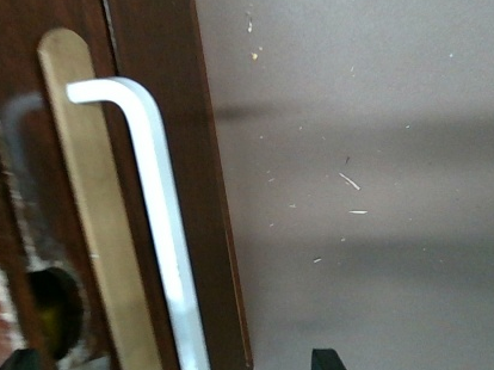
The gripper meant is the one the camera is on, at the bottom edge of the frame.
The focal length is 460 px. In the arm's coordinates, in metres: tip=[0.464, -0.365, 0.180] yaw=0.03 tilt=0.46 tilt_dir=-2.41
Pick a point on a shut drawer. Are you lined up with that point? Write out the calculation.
Shut drawer: pixel (142, 44)
Where the gripper would land: (284, 185)
Gap right in the picture ≈ -0.060 m
Gap up in the picture ≈ 0.102 m
Picture right, in the arm's axes = (cos(yaw), sin(yaw)) = (cos(0.03), sin(0.03)) = (1.000, 0.030)
Picture up, in the arm's axes = (-sin(yaw), cos(yaw)) = (-0.030, 1.000)
Move = gap right · picture right + gap up · picture up = -0.060 · (1.000, 0.030) + 0.102 · (-0.030, 1.000) = (-0.063, 0.100) m
Target = tip + move = (0.464, -0.365) + (-0.063, 0.100) = (0.401, -0.265) m
Length of the move = √((-0.063)² + 0.100²) = 0.118 m
Lined up (within 0.02 m)? 0.118 ≥ 0.02, so no
